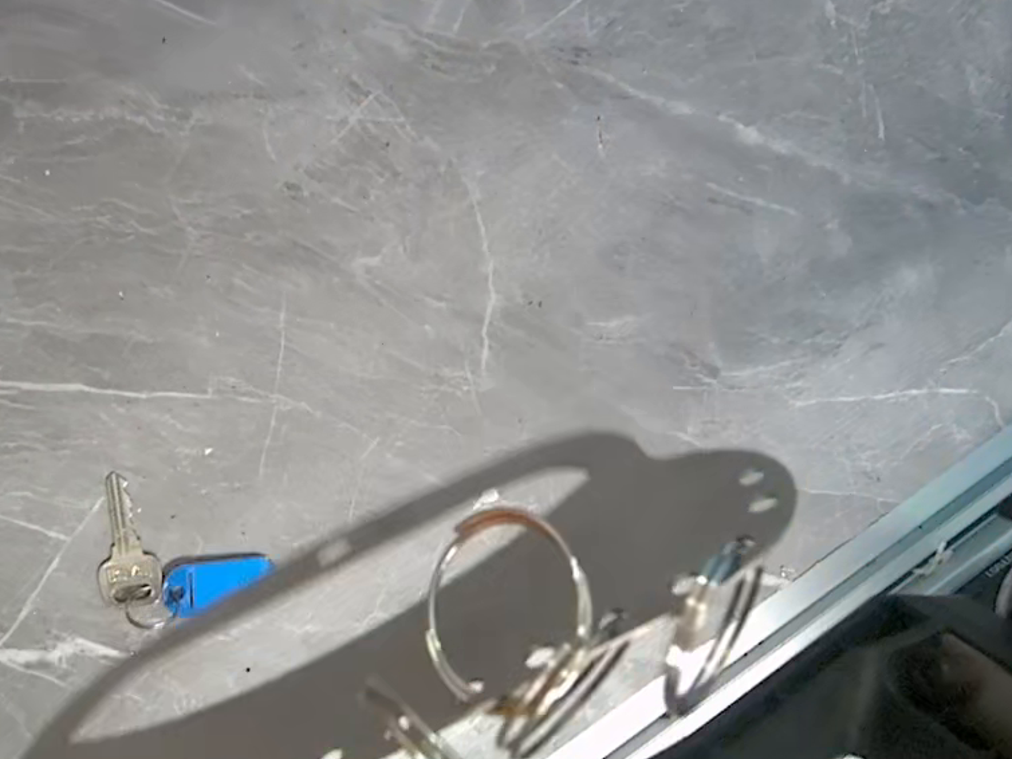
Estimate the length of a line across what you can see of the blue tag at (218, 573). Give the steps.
Physical span ≈ 4.5 cm
Edge pixels: (161, 597), (263, 556)
Span in pixels = √((263 − 161)² + (597 − 556)²) = 110 px
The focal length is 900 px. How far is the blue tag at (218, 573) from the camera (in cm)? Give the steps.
Depth = focal length × physical span / span in pixels = 900 × 4.5 / 110 = 36.8 cm
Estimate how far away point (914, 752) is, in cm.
13.3
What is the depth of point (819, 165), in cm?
46.9
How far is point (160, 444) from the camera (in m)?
0.382
